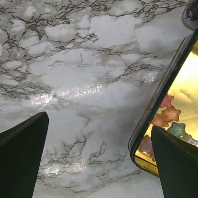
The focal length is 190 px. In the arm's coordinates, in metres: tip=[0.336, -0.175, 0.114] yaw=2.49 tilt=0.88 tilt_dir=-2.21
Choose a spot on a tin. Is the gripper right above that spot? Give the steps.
Tin: at (143, 129)
Spot straight below the gripper: (102, 121)
Gap right in the image ≈ 0.044 m
Gap up in the image ≈ -0.004 m
Image right, in the arm's axes = (cos(yaw), sin(yaw)) = (cos(2.49), sin(2.49)) = (-0.795, 0.606)
Image up, in the arm's axes = (-sin(yaw), cos(yaw)) = (-0.606, -0.795)
Move = gap right × image right + gap up × image up = 0.044 × (-0.795, 0.606) + (-0.004) × (-0.606, -0.795) = (-0.033, 0.030) m
New position = tip + move = (0.336, -0.175) + (-0.033, 0.030) = (0.303, -0.145) m
Distance to move = √((-0.033)² + 0.030²) = 0.045 m
Lined up (within 0.02 m)? 0.045 ≥ 0.02, so no
